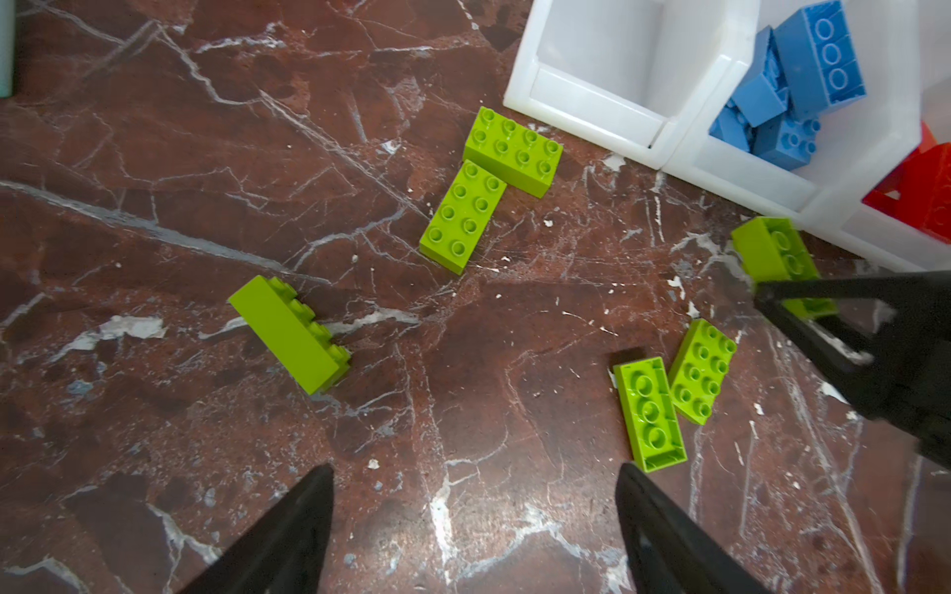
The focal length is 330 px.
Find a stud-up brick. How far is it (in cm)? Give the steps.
Pixel: (701, 370)
Endpoints: (682, 413), (716, 328)
Size in pixels = sqrt((716 - 682)^2 + (413 - 328)^2) = 92 px
Physical size: about 6.3 cm
Distance from the camera = focal length * physical size / size in pixels = 330 * 6.3 / 92 = 22.6 cm
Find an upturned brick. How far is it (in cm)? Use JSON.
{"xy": [650, 414], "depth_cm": 22.6}
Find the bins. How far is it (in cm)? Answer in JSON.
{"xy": [592, 110], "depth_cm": 22.1}
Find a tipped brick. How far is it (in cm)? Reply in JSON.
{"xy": [288, 334], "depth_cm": 17.5}
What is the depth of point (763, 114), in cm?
23.2
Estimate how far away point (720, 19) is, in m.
0.203
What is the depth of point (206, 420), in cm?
18.9
